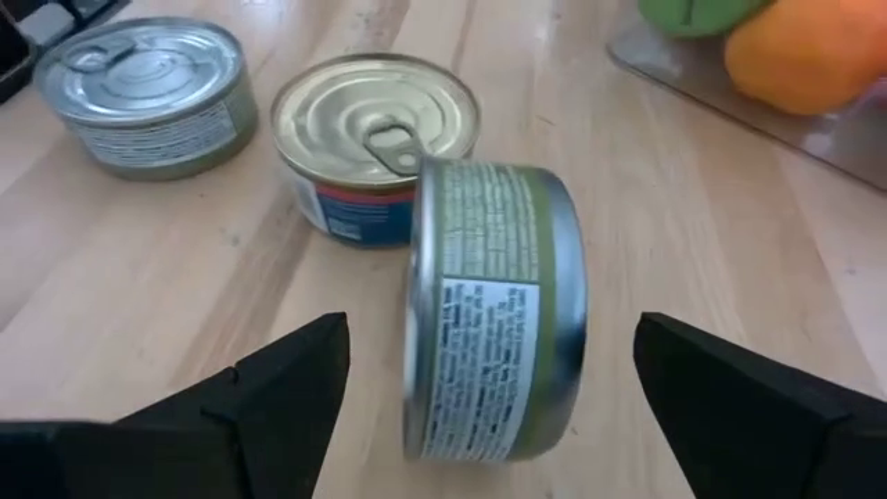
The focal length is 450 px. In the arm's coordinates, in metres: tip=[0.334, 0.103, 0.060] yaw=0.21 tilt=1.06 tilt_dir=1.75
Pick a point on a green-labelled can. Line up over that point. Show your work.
Green-labelled can: pixel (488, 315)
Where the gripper would land: (488, 327)
Offset right in the picture ≈ -0.002 m
Offset up in the picture ≈ -0.006 m, after correcting for the viewing angle (in raw pixels, the point is above the landing spot)
Picture right, in the arm's axes = (cos(yaw), sin(yaw)) = (cos(0.21), sin(0.21)) = (0.978, 0.208)
Picture up, in the arm's axes = (-sin(yaw), cos(yaw)) = (-0.208, 0.978)
Move = offset right · picture right + offset up · picture up = -0.002 · (0.978, 0.208) + (-0.006) · (-0.208, 0.978) = (-0.001, -0.006) m
Goal = tip + move = (0.334, 0.103) + (-0.001, -0.006) = (0.333, 0.097) m
Length of the move = √((-0.001)² + (-0.006)²) = 0.006 m
Lined up to begin with (within 0.02 m)? 0.006 < 0.02, so yes
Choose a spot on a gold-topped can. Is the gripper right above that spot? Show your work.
Gold-topped can: pixel (372, 139)
Where the gripper would land: (488, 327)
Offset right in the picture ≈ -0.039 m
Offset up in the picture ≈ 0.091 m
Picture right, in the arm's axes = (cos(yaw), sin(yaw)) = (cos(0.21), sin(0.21)) = (0.978, 0.208)
Picture up, in the arm's axes = (-sin(yaw), cos(yaw)) = (-0.208, 0.978)
Move = offset right · picture right + offset up · picture up = -0.039 · (0.978, 0.208) + 0.091 · (-0.208, 0.978) = (-0.057, 0.081) m
Goal = tip + move = (0.334, 0.103) + (-0.057, 0.081) = (0.277, 0.184) m
Length of the move = √((-0.057)² + 0.081²) = 0.099 m
Lined up (within 0.02 m)? 0.099 ≥ 0.02, so no
